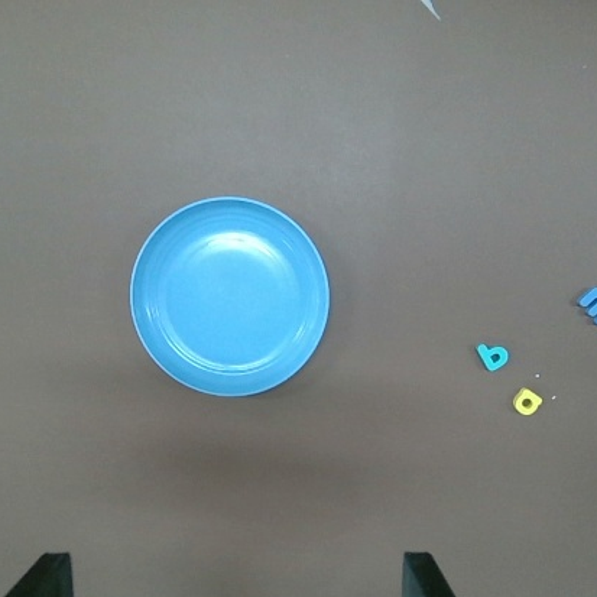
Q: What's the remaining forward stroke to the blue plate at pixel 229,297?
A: 16.5 inches.
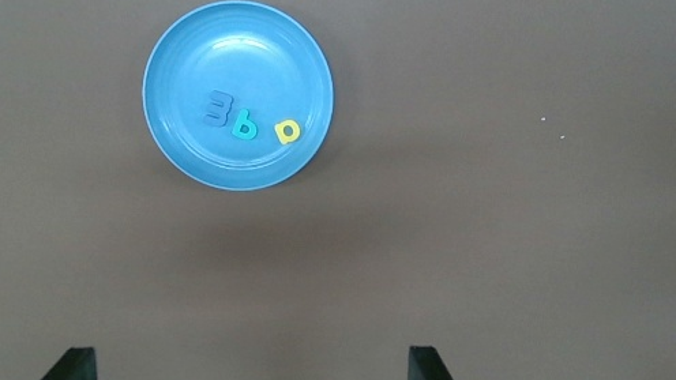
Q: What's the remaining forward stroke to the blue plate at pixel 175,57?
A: 15.8 inches.
